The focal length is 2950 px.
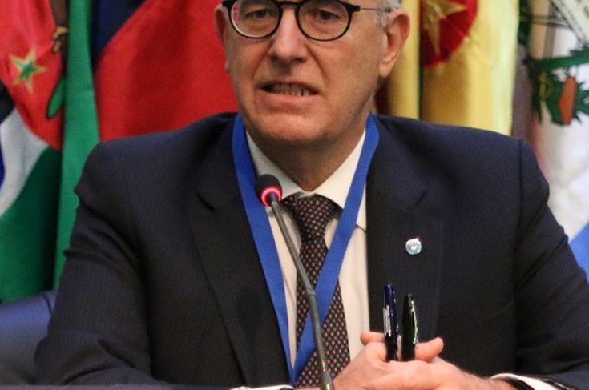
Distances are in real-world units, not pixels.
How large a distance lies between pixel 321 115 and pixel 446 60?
2345 mm

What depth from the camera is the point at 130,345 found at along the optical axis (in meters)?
4.71

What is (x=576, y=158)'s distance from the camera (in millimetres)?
7236

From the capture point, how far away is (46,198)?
6938mm

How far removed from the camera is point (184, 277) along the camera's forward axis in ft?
15.8

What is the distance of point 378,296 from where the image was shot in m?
4.83

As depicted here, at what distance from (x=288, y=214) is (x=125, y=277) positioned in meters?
0.30

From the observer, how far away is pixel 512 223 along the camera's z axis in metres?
5.16

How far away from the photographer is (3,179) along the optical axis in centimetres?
686

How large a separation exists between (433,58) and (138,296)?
2.48 metres

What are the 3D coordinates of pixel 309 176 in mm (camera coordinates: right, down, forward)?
(26, -31, 5030)

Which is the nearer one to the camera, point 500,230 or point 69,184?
point 500,230

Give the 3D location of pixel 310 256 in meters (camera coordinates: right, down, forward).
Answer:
(0.03, 0.10, 4.79)

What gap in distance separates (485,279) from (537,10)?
2.33 m

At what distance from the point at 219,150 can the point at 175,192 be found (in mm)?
197

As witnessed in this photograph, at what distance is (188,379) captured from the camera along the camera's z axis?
4766 millimetres

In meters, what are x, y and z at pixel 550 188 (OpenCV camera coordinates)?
(0.64, -0.02, 7.38)

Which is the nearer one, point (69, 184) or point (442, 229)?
point (442, 229)

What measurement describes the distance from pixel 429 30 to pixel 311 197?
7.73 feet

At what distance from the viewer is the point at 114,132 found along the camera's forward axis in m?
7.05
